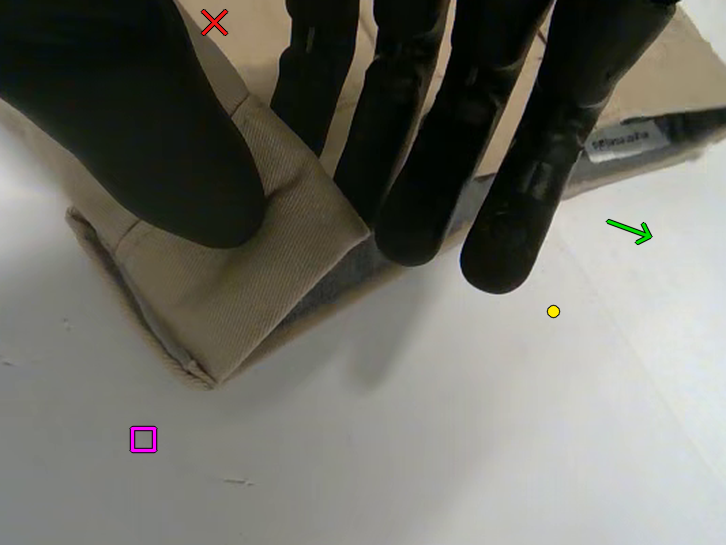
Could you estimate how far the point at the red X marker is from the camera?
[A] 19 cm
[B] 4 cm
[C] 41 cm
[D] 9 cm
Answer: A
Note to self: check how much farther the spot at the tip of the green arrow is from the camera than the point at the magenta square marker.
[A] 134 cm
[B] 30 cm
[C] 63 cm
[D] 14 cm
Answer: D
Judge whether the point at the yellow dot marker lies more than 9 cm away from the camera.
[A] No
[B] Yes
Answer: B
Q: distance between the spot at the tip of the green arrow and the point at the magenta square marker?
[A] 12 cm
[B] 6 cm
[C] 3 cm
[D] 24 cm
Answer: D
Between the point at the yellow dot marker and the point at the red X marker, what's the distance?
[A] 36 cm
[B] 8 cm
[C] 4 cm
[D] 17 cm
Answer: D
